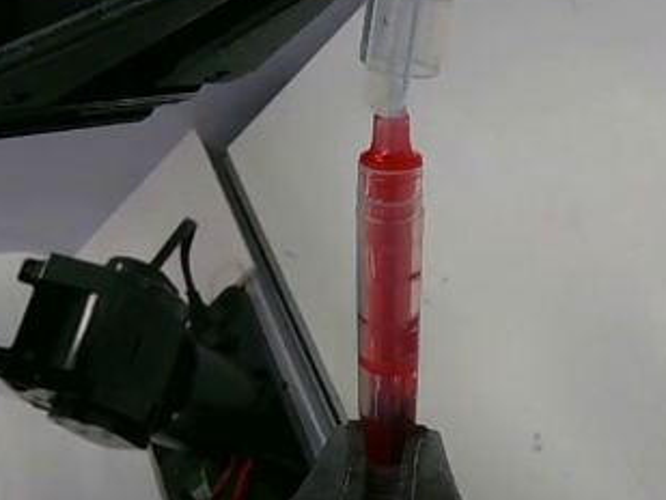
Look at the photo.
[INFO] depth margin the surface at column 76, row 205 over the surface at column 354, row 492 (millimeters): 624
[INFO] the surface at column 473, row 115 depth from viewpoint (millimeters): 511
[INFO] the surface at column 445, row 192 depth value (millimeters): 494
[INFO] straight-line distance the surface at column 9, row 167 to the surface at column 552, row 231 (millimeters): 453
